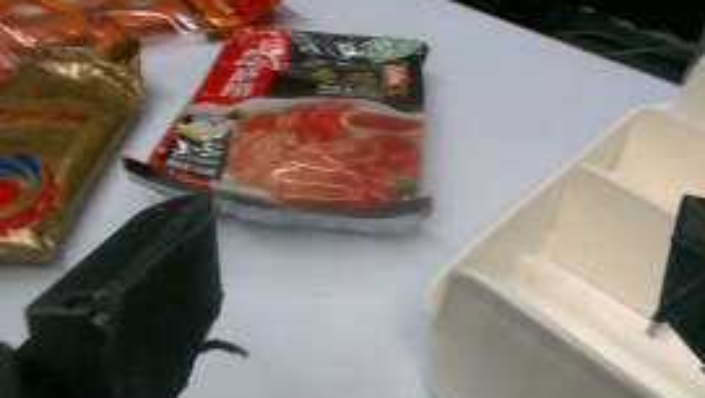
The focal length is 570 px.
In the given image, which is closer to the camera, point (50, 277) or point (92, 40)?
point (50, 277)

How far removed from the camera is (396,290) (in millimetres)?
274

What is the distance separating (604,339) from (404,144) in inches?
5.69

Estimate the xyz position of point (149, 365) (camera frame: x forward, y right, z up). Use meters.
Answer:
(0.071, -0.025, -0.021)

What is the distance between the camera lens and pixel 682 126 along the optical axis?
287mm

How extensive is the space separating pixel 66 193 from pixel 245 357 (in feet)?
0.431

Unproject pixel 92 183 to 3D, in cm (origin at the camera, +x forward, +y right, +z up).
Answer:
(32.7, -14.6, 0.9)

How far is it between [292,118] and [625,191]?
17.8cm

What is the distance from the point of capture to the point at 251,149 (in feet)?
0.985

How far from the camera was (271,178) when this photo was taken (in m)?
0.288

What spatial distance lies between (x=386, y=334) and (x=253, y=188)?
0.096 metres

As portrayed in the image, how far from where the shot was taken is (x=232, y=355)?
9.60 inches

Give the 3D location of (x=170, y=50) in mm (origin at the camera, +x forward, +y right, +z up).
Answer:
(458, -144, 118)

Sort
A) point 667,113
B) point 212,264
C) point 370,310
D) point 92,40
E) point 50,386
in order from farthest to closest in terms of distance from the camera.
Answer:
point 92,40
point 667,113
point 370,310
point 212,264
point 50,386

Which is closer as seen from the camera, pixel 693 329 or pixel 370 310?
pixel 693 329

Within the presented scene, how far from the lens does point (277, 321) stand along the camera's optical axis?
0.258 metres

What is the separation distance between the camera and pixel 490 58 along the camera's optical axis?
0.473 metres

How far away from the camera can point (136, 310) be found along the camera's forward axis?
0.067 m

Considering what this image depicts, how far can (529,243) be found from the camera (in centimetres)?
26.8

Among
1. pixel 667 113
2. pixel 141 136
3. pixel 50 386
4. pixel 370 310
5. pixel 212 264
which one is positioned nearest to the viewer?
pixel 50 386

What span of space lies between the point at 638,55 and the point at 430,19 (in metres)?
1.684

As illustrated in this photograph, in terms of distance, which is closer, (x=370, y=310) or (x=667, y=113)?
(x=370, y=310)

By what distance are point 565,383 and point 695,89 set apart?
226 millimetres
